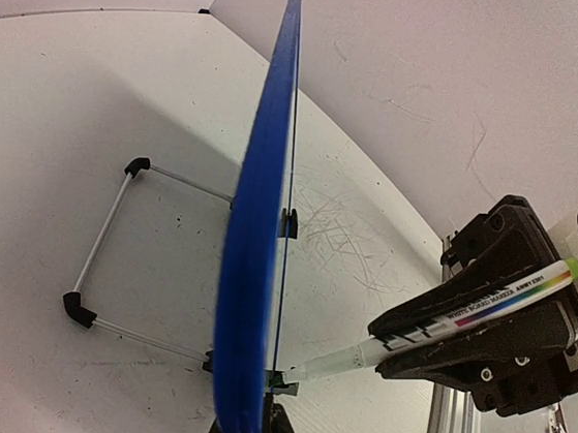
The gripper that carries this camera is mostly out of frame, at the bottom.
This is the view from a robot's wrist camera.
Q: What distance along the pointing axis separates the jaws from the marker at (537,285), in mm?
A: Approx. 23 mm
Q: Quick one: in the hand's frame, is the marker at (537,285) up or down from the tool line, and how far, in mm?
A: Up by 26 mm
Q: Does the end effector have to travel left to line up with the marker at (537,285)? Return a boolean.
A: False
